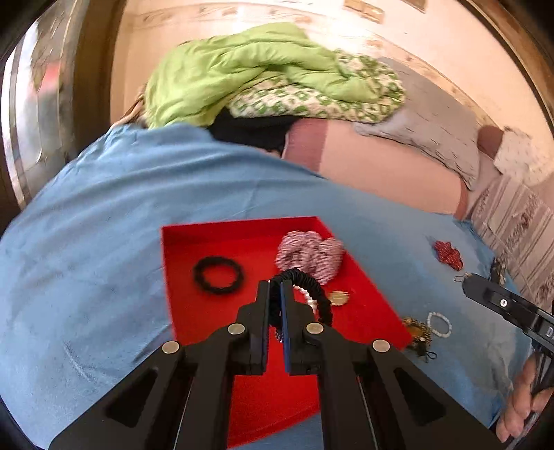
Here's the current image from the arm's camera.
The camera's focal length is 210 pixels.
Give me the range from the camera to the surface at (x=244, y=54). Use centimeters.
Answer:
44.9
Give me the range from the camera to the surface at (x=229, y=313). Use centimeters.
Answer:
20.7
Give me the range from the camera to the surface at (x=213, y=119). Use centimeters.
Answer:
56.0
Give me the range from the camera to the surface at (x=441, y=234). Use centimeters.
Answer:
52.5
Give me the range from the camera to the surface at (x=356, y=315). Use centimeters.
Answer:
24.5
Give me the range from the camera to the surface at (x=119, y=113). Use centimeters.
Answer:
72.3
